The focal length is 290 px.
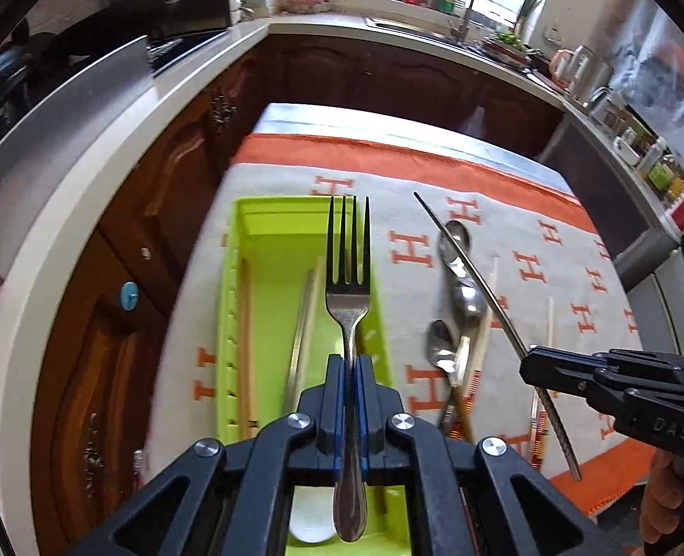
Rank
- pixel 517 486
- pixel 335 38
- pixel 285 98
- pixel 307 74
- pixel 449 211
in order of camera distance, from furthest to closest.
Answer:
pixel 285 98
pixel 307 74
pixel 335 38
pixel 449 211
pixel 517 486

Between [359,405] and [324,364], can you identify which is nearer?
[359,405]

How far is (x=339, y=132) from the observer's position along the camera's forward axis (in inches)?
16.78

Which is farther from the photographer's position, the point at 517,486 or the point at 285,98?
the point at 285,98

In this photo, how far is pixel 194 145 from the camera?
0.447 metres

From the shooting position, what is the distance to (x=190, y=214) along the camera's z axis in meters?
0.482

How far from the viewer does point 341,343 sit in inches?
9.46

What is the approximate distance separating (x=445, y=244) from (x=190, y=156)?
1.456 ft

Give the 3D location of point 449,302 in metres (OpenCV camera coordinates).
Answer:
(0.108, 0.024, 0.281)

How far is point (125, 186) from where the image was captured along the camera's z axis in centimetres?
26.5

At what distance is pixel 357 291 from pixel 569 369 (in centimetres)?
12.2

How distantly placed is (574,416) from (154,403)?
0.421 m

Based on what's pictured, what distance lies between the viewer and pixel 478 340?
0.257m

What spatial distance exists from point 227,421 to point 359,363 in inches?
4.51

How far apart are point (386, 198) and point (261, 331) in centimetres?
21.9

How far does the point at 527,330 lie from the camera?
0.276 meters

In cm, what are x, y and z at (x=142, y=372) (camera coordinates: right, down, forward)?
(-28.4, 13.0, 33.2)

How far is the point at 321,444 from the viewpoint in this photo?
7.3 cm

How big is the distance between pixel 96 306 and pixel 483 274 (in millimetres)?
435

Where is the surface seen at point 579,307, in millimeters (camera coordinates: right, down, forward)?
(332, 37, 310)

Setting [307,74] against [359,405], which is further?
[307,74]

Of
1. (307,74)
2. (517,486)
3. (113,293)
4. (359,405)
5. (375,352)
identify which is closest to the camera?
(517,486)

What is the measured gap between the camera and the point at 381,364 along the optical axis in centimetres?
19.8
